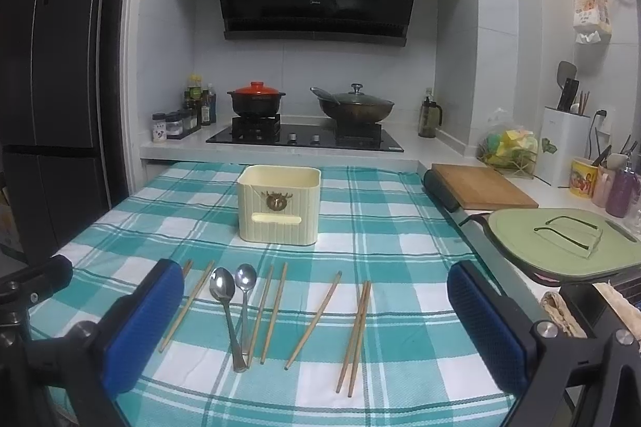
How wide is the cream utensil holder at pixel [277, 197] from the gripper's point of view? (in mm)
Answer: 157
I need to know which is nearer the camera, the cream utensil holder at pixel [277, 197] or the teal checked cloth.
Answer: teal checked cloth
